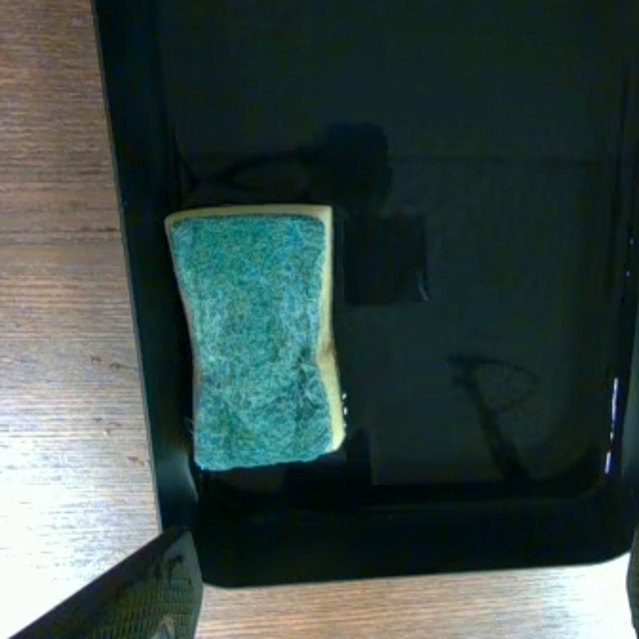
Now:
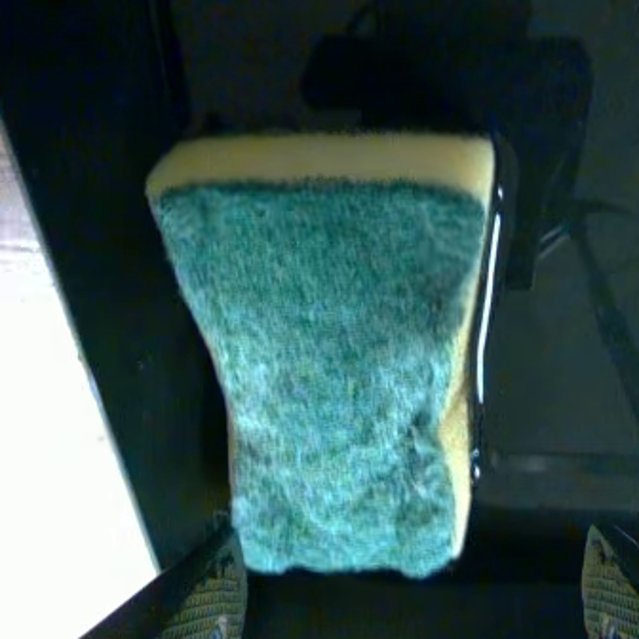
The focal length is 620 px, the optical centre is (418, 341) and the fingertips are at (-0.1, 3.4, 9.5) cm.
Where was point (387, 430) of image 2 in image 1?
[286, 354]
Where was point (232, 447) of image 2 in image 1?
[197, 381]
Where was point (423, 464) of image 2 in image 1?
[308, 378]
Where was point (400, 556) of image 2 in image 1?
[299, 448]
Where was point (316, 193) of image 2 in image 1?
[246, 217]
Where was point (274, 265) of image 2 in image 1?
[227, 253]
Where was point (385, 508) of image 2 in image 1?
[288, 410]
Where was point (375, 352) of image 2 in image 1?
[278, 304]
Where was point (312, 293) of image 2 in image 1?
[246, 267]
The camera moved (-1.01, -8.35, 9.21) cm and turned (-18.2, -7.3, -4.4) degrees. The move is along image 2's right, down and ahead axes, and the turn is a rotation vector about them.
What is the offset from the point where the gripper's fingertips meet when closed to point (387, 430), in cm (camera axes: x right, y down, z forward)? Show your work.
In image 1: (286, 354)
Lens distortion: small
With the camera's turn undone = (286, 354) rotated by (18.2, 7.3, 4.4) degrees = (370, 145)
Parallax in y = 145 − 430 = -285 px
Pixels from centre = 145 − 341 = -196 px
Depth = (focal length × move down − pixels from centre × move ahead) / parallax = (620 × (-8.35) − (-196) × 9.21) / (-285) = (-5177 − (-1805.16)) / (-285) = -3371.84 / (-285) = 11.8 cm
Right of the camera = (x − centre x) × depth / focal length = (387 − 418) × 11.8 / 620 = -0.6 cm
Down from the camera = (y − centre y) × depth / focal length = (430 − 341) × 11.8 / 620 = 1.7 cm
Offset = (right, down, depth) − fingertips = (-0.6, 1.7, 11.8) − (-0.1, 3.4, 9.5) = (-0.5, -1.7, 2.3) cm
Between the fingers? no
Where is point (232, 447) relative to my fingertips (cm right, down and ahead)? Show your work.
In image 1: (197, 381)
Lens distortion: small
With the camera's turn undone = (197, 381) rotated by (18.2, 7.3, 4.4) degrees = (282, 168)
Parallax in y = 168 − 447 = -279 px
Pixels from centre = 168 − 341 = -173 px
Depth = (focal length × move down − pixels from centre × move ahead) / parallax = (620 × (-8.35) − (-173) × 9.21) / (-279) = (-5177 − (-1593.33)) / (-279) = -3583.67 / (-279) = 12.8 cm
Right of the camera = (x − centre x) × depth / focal length = (232 − 418) × 12.8 / 620 = -3.8 cm
Down from the camera = (y − centre y) × depth / focal length = (447 − 341) × 12.8 / 620 = 2.2 cm
Offset = (right, down, depth) − fingertips = (-3.8, 2.2, 12.8) − (-0.1, 3.4, 9.5) = (-3.7, -1.2, 3.3) cm
Between the fingers? no
